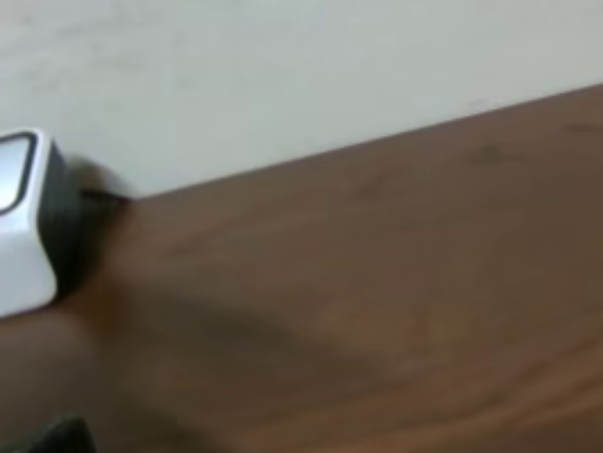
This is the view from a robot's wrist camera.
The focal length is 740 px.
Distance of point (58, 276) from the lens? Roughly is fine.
I'd say 53cm.
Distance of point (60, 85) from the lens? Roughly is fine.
I'd say 59cm.
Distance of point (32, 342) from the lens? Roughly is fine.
I'd say 50cm.
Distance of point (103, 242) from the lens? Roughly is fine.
I'd say 59cm.
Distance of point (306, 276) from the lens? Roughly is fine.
I'd say 46cm.
